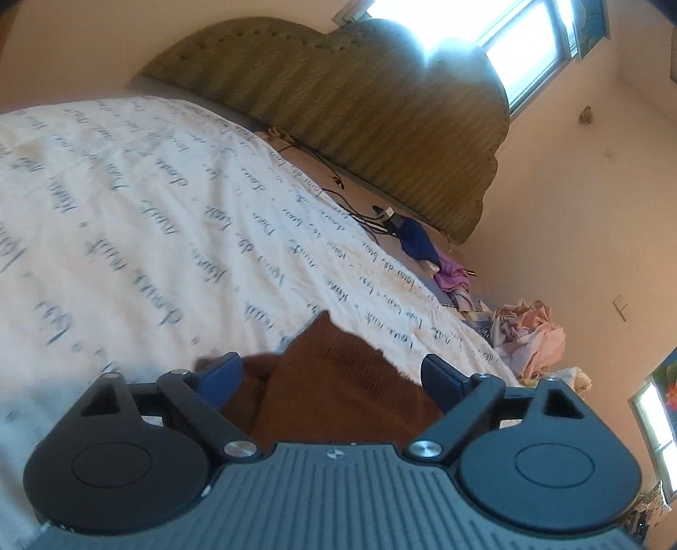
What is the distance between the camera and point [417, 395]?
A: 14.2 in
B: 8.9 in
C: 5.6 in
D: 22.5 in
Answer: A
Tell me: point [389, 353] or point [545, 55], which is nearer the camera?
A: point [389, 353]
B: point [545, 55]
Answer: A
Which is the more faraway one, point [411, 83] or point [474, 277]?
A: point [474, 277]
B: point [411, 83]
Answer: A
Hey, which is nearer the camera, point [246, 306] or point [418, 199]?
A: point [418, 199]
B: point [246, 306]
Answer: B
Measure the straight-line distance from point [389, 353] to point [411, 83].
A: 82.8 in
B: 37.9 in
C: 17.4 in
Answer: B
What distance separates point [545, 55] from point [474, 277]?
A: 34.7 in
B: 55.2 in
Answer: B
